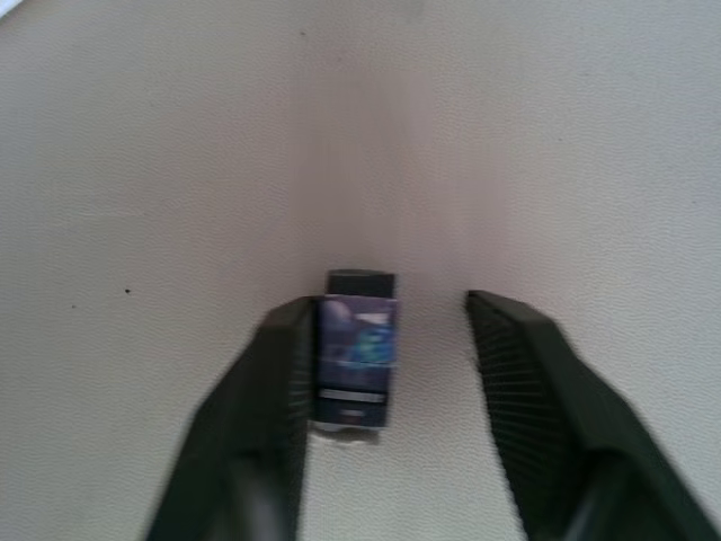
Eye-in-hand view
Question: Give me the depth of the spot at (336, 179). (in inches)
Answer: 4.0 in.

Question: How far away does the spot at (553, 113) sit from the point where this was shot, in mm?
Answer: 103 mm.

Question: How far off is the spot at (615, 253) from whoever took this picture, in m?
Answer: 0.101 m.

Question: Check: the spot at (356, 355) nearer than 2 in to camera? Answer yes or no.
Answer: No.

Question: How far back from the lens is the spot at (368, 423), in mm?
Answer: 91 mm.

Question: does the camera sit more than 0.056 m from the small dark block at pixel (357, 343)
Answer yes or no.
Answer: Yes.

